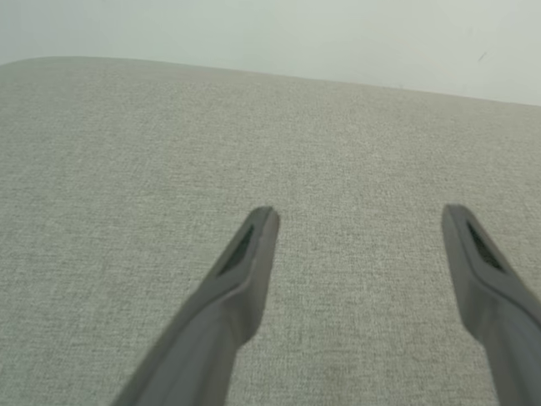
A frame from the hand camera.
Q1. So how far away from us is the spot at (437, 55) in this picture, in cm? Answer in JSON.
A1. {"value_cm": 59.7}

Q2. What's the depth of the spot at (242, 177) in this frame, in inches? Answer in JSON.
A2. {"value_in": 10.7}

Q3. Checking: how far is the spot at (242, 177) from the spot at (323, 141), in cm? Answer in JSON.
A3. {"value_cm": 7.6}

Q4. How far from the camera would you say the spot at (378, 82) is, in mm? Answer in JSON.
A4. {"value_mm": 631}

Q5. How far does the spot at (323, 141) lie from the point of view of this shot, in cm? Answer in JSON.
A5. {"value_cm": 31.1}

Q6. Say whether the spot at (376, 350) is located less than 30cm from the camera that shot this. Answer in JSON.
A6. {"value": true}

